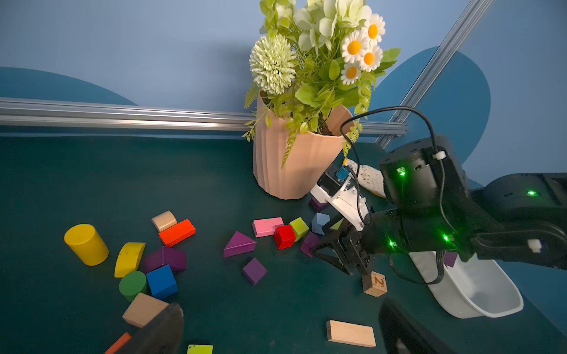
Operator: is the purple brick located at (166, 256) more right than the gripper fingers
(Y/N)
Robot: N
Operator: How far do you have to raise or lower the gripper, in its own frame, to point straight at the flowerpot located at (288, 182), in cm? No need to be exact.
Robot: 8 down
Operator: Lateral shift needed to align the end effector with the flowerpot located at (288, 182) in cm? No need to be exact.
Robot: 2 to the right
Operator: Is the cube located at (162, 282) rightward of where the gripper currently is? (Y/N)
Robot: N
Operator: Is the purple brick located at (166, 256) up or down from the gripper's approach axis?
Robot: down
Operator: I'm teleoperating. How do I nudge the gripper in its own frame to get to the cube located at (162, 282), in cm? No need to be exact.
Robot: 16 to the left, 13 down, 12 forward
